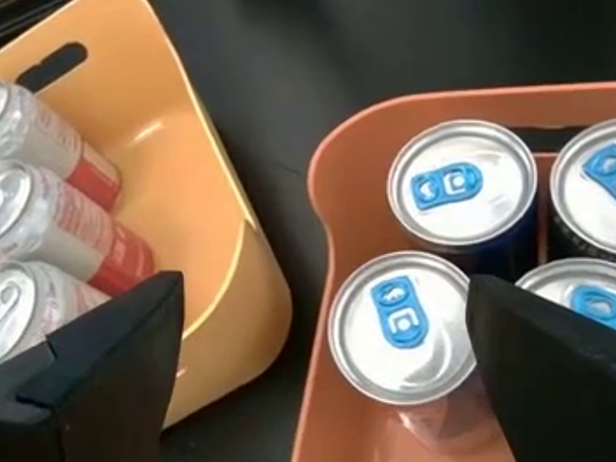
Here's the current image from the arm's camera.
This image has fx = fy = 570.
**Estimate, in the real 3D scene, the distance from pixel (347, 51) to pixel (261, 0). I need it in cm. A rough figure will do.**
12 centimeters

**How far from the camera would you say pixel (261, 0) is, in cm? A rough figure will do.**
50 centimeters

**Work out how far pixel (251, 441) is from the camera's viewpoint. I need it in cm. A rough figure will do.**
33 centimeters

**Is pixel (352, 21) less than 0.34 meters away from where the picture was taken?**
no

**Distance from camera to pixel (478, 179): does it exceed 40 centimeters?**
no

